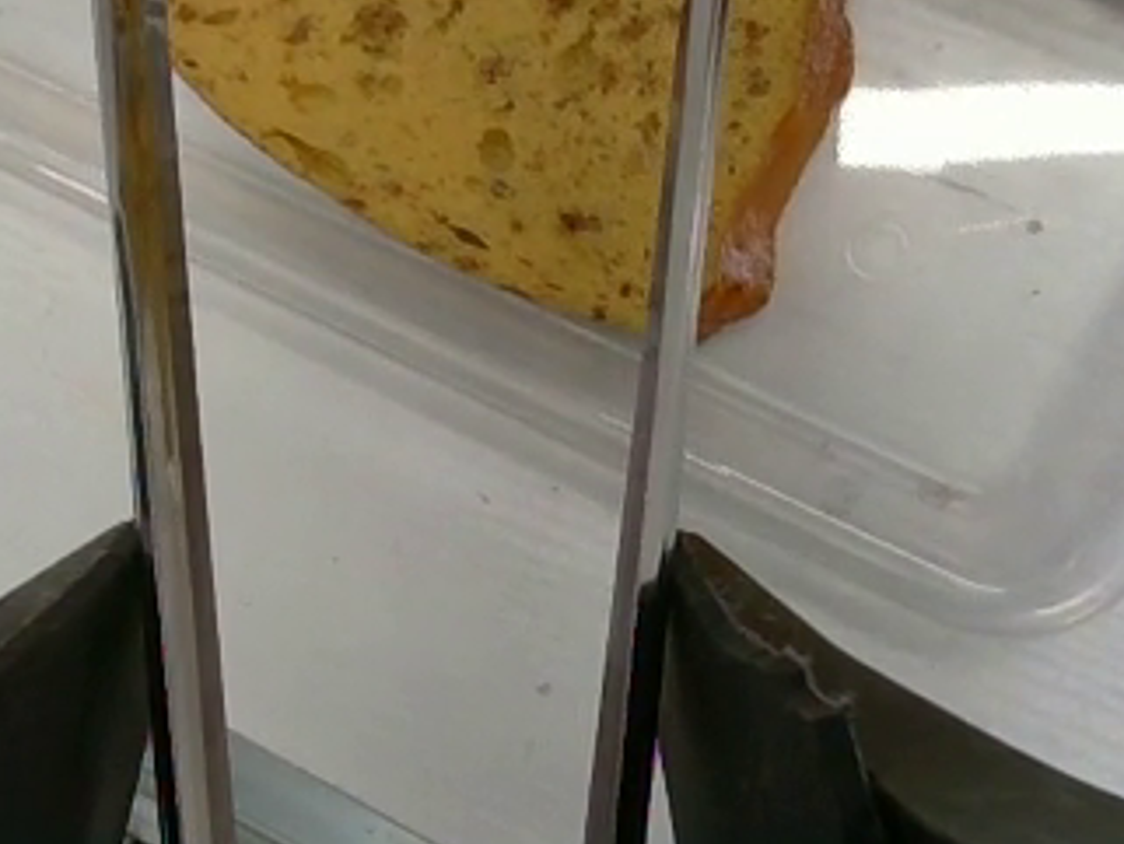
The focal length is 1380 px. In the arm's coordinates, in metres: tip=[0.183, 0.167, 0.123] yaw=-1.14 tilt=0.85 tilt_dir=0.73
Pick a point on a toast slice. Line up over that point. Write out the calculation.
Toast slice: at (463, 75)
Going straight down, the gripper lands at: (622, 447)
Gap right in the image ~ -0.021 m
Gap up in the image ~ 0.064 m
Image right, in the arm's axes = (cos(yaw), sin(yaw)) = (cos(-1.14), sin(-1.14)) = (0.418, -0.909)
Image up, in the arm's axes = (-sin(yaw), cos(yaw)) = (0.909, 0.418)
Move = gap right * image right + gap up * image up = -0.021 * (0.418, -0.909) + 0.064 * (0.909, 0.418) = (0.049, 0.046) m
New position = tip + move = (0.183, 0.167) + (0.049, 0.046) = (0.232, 0.213) m
Distance to move = sqrt(0.049**2 + 0.046**2) = 0.067 m
Already lined up (within 0.02 m)? 0.067 >= 0.02, so no
